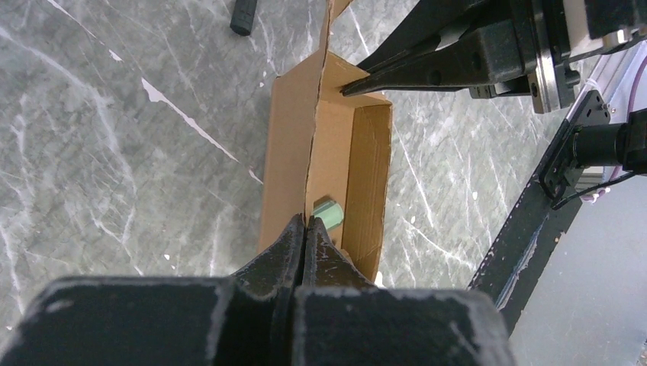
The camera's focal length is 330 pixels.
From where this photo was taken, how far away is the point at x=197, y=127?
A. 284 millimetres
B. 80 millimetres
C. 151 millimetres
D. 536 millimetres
A
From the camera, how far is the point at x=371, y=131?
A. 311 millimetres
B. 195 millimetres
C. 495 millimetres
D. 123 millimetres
A
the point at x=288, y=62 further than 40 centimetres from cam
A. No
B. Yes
A
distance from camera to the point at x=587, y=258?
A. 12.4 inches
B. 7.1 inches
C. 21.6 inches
C
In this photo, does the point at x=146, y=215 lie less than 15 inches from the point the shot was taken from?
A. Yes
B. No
A
